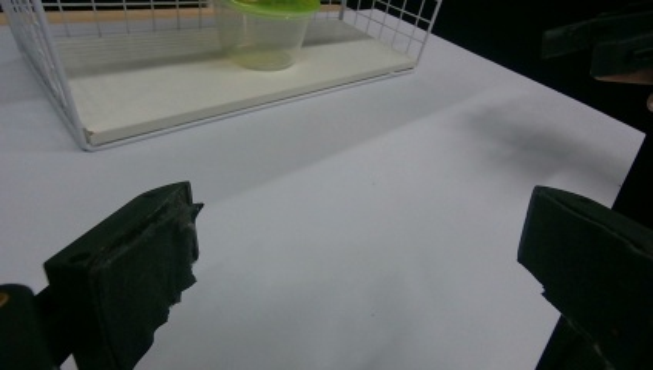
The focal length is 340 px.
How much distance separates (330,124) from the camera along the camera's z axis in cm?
31.3

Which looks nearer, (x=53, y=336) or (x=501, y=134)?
(x=53, y=336)

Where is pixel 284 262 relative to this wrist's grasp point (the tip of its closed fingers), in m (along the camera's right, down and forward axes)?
(-0.034, 0.036, 0.076)

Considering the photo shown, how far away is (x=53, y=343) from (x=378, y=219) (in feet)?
0.64

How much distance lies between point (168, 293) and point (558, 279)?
0.09m

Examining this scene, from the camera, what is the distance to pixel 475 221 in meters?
0.25

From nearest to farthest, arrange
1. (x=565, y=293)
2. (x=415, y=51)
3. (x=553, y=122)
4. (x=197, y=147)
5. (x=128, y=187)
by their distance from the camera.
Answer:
1. (x=565, y=293)
2. (x=128, y=187)
3. (x=197, y=147)
4. (x=553, y=122)
5. (x=415, y=51)

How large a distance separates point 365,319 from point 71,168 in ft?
0.66

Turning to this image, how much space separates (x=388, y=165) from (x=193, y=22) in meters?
0.30

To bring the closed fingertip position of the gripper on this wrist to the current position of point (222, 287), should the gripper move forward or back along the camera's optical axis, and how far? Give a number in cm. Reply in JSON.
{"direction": "forward", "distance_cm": 5.7}

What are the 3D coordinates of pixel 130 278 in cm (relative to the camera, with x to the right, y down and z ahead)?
(-3.7, 1.7, 6.2)

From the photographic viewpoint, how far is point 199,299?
0.16 m

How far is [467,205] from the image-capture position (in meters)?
0.26

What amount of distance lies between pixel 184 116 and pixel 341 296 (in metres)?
0.18

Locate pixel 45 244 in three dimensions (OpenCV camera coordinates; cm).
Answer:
(-14.3, 3.0, 16.9)

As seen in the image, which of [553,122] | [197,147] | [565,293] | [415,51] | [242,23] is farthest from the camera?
[415,51]

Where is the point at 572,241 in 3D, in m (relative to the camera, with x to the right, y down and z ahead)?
(0.055, 0.013, 0.074)

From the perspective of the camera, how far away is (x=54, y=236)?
173 mm

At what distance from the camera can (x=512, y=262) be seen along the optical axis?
22.5cm

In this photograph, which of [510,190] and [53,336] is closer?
[53,336]

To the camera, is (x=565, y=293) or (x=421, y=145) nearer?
(x=565, y=293)

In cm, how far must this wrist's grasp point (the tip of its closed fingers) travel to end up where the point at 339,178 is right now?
14.3

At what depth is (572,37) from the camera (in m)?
0.31

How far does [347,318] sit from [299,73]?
258 mm

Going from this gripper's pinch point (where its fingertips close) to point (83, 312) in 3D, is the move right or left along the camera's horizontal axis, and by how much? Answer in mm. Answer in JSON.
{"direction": "left", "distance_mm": 50}

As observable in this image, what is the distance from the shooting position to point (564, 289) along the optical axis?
0.08 metres

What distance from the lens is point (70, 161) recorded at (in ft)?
0.70
